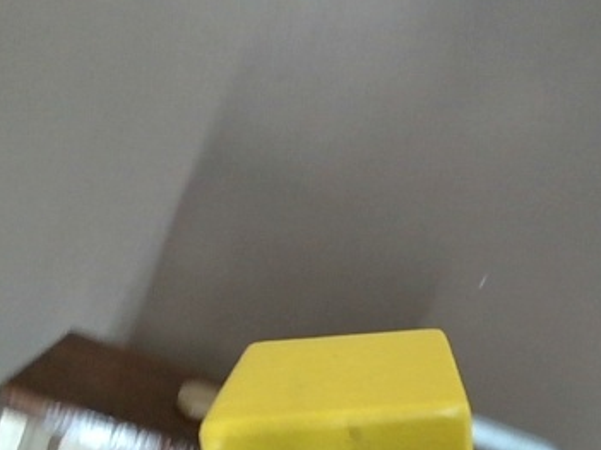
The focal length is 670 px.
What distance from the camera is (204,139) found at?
415 mm

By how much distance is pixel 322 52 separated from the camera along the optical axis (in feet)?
1.322

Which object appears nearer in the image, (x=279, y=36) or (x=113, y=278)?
(x=279, y=36)

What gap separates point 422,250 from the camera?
423 millimetres

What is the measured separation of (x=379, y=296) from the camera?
1.408 feet

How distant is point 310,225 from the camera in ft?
1.386

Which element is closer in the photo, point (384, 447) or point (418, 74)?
point (384, 447)

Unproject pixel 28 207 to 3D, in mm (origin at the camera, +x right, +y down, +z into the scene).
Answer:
(-161, -9, 428)

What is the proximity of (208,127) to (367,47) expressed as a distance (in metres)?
0.106

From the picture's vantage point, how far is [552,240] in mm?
417

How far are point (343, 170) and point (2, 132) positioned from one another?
7.83 inches

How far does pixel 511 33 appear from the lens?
1.298ft

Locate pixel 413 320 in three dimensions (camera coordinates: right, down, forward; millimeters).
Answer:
(75, 63, 431)

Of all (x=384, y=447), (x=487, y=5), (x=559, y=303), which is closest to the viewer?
(x=384, y=447)

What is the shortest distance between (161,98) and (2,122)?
0.092 metres

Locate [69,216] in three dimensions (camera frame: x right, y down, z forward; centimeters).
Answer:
(-13.8, -0.4, 42.8)

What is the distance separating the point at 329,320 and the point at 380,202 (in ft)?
0.277

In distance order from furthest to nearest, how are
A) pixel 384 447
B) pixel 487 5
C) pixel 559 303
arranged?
pixel 559 303 > pixel 487 5 > pixel 384 447

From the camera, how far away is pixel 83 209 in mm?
427

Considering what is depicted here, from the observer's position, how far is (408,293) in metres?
0.428

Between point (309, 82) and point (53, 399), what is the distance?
0.234 metres

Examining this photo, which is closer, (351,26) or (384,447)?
(384,447)

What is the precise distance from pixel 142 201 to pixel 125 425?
0.640 feet
